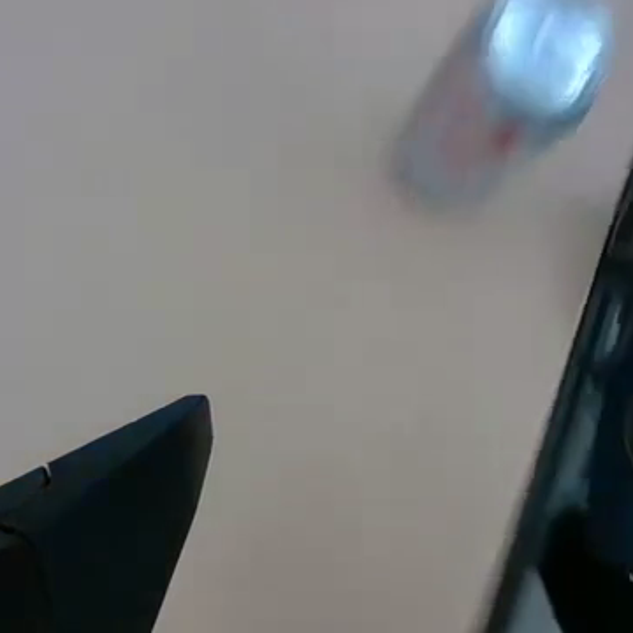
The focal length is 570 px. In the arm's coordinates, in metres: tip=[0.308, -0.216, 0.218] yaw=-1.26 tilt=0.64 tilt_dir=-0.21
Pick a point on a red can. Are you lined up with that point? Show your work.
Red can: pixel (505, 97)
Going straight down, the gripper lands at: (241, 430)
Offset right in the image ≈ 0.090 m
Offset up in the image ≈ 0.146 m
Image right, in the arm's axes = (cos(yaw), sin(yaw)) = (cos(-1.26), sin(-1.26)) = (0.306, -0.952)
Image up, in the arm's axes = (-sin(yaw), cos(yaw)) = (0.952, 0.306)
Move = offset right * image right + offset up * image up = 0.090 * (0.306, -0.952) + 0.146 * (0.952, 0.306) = (0.167, -0.041) m
Target = tip + move = (0.308, -0.216) + (0.167, -0.041) = (0.475, -0.257) m
Length of the move = sqrt(0.167^2 + (-0.041)^2) = 0.172 m
Lined up (within 0.02 m)? 0.172 >= 0.02, so no
